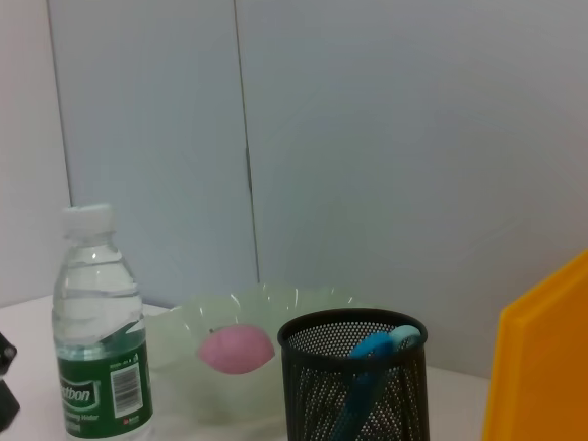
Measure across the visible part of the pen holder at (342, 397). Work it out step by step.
Real span ≈ 7.4 cm
Opposite edges: (283, 374), (425, 374)
Span in the image = 425 − 283 = 142 px
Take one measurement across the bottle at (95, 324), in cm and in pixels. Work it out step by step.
Real span ≈ 5.8 cm
Opposite edges: (52, 329), (142, 320)
Span in the image = √((142 − 52)² + (329 − 320)²) = 90 px
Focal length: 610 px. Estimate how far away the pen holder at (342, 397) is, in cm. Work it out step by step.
Distance = focal length × real span / span in the image = 610 × 7.4 / 142 = 31.8 cm
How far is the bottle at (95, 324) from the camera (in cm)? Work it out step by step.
Distance = focal length × real span / span in the image = 610 × 5.8 / 90 = 39.3 cm
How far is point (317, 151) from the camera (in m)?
0.597
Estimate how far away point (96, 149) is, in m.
0.856
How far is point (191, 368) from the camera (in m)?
0.443
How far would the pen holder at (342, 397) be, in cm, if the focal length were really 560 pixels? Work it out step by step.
Distance = focal length × real span / span in the image = 560 × 7.4 / 142 = 29.2 cm
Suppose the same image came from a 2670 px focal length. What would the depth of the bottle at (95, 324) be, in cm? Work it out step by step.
Distance = focal length × real span / span in the image = 2670 × 5.8 / 90 = 172.1 cm
